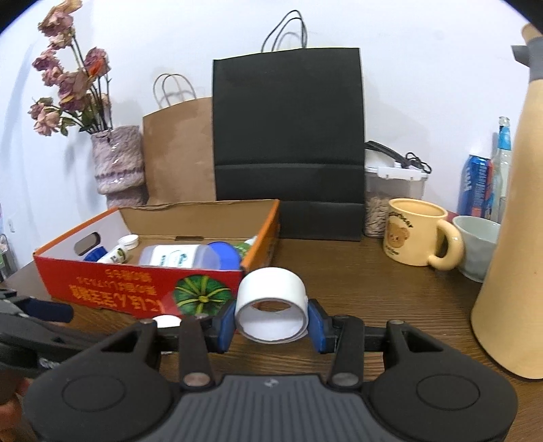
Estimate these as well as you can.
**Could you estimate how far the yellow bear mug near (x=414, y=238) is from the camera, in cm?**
31.2 cm.

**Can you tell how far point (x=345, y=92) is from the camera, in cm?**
32.8 cm.

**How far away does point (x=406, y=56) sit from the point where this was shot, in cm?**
35.4 cm.

